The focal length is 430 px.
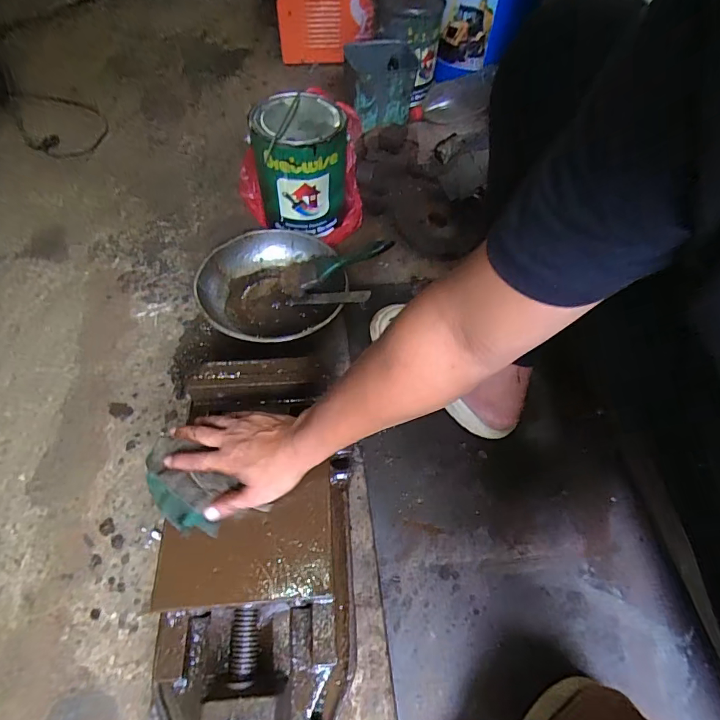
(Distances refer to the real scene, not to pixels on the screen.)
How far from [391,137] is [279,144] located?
40.8 cm

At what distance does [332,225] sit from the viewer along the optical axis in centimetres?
86.4

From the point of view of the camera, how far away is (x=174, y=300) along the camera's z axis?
788 millimetres

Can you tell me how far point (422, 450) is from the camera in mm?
621

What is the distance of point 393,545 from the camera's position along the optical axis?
0.551m

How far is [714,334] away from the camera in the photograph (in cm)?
22.5

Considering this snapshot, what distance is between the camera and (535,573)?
545 millimetres

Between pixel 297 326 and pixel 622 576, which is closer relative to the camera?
pixel 622 576

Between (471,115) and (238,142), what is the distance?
0.616 meters

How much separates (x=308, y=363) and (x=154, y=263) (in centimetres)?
47.1

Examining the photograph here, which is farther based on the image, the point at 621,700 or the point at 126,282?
the point at 126,282

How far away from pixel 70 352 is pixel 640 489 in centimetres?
92.7

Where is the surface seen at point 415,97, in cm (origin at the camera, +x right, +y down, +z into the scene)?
(14.5, -68.7, 111.7)

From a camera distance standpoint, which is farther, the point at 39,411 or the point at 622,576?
the point at 39,411

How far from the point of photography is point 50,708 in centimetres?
46.7

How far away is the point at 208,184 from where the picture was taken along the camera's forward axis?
3.212 feet

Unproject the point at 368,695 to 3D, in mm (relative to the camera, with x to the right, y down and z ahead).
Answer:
(10, 377, 480)

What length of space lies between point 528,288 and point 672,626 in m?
0.540

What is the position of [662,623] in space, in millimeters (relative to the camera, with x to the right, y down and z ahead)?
(373, 324, 525)

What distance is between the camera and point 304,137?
0.722m

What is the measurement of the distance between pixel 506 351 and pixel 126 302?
0.721m

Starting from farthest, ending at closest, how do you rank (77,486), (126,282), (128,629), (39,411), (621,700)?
(126,282) > (39,411) > (77,486) > (128,629) > (621,700)

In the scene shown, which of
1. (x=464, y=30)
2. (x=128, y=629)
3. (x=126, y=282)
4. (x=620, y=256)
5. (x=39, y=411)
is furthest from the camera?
(x=464, y=30)
